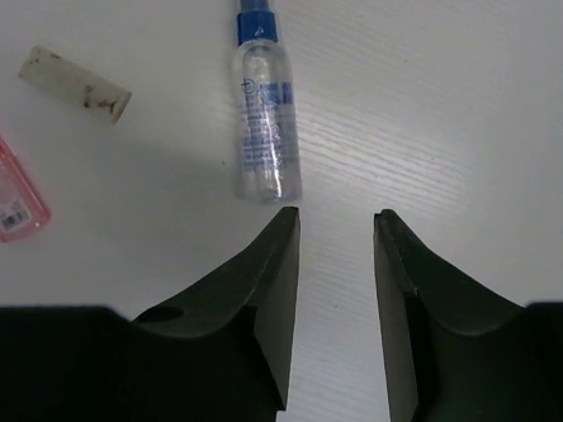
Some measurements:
**Question:** From the camera's view, which way would the paler eraser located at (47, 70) have to be slid to move it toward the gripper, right or left?
**Answer:** right

**Question:** The paler eraser would end up on which side, right or left, if the picture were turned through 360°?
**Answer:** left

